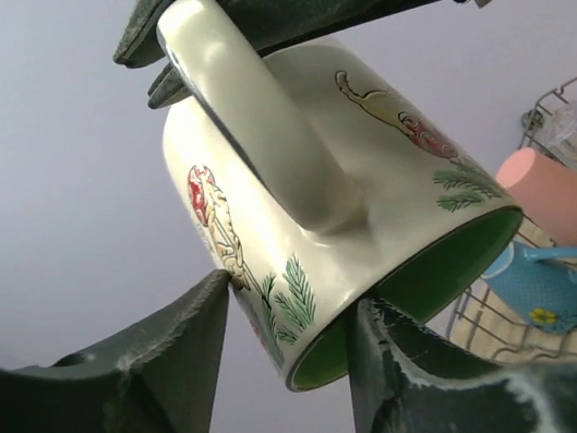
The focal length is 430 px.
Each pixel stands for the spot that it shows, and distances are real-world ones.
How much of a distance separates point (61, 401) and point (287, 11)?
0.272 ft

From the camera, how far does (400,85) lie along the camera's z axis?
2.068ft

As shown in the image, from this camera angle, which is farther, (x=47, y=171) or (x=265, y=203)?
(x=47, y=171)

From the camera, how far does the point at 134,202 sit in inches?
23.57

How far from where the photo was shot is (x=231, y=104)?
0.093m

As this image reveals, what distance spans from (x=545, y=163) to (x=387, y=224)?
1.532ft

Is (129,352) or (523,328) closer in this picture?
(129,352)

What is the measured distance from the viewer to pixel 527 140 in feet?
2.101

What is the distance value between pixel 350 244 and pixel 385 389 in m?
0.040

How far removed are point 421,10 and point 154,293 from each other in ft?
1.882

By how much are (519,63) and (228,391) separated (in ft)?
2.244

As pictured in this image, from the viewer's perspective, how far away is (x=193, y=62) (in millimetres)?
95

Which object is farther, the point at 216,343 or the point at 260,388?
the point at 260,388

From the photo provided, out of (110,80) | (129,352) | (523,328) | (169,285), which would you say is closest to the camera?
(129,352)

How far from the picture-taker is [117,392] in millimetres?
63

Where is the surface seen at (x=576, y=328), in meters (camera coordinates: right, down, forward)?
(0.325, 0.127, 0.460)

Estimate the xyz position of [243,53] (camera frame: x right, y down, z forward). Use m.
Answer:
(-0.010, -0.036, 0.093)

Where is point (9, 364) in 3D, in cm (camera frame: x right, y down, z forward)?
(-39.6, 21.0, 62.0)

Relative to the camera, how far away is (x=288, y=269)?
117 mm

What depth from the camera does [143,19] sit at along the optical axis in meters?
0.113

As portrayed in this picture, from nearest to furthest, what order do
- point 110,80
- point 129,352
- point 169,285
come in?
point 129,352 < point 110,80 < point 169,285

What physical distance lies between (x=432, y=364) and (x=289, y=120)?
0.187 feet

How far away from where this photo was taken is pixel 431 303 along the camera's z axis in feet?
0.560
